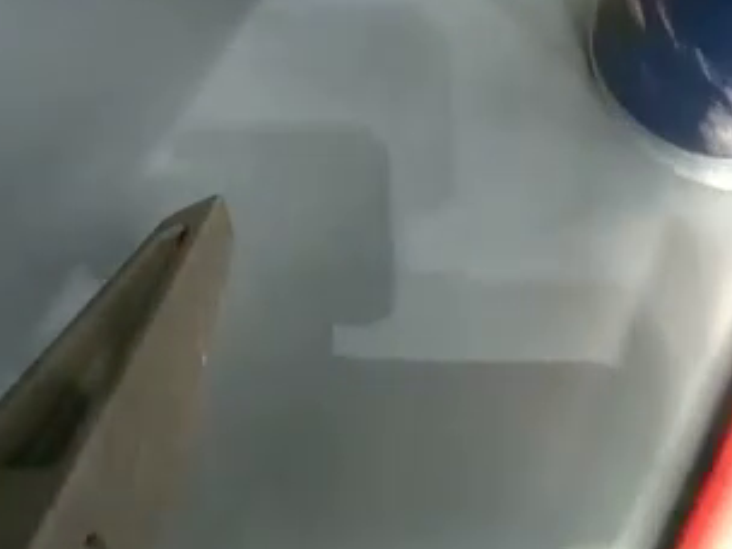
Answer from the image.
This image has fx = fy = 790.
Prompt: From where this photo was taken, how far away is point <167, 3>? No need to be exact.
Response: 8 inches

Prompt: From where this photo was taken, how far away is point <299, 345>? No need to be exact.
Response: 7 inches

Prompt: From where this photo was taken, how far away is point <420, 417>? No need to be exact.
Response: 7 inches

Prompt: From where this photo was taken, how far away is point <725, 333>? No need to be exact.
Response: 6 inches

